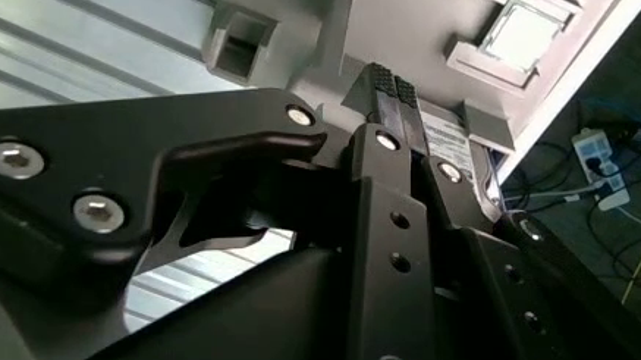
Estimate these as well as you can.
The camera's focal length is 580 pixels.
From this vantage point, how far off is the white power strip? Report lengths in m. 1.321 m
